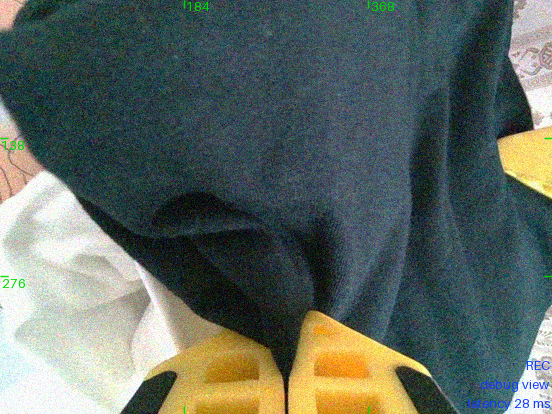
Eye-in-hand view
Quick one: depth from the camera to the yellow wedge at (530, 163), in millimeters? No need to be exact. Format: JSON {"result_mm": 169}
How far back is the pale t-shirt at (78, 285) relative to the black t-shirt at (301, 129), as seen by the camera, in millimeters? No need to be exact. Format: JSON {"result_mm": 21}
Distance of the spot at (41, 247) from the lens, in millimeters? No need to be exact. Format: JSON {"result_mm": 89}
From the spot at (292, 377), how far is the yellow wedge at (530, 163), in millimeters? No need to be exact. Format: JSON {"result_mm": 173}
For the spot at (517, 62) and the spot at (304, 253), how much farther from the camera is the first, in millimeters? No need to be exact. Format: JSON {"result_mm": 308}
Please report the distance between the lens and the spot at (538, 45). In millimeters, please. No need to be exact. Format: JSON {"result_mm": 379}
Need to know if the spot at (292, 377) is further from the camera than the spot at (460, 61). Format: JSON {"result": false}
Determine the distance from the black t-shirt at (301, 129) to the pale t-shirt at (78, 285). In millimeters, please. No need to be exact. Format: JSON {"result_mm": 77}
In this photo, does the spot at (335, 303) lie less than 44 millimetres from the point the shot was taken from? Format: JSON {"result": false}
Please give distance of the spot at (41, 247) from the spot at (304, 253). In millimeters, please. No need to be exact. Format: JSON {"result_mm": 70}
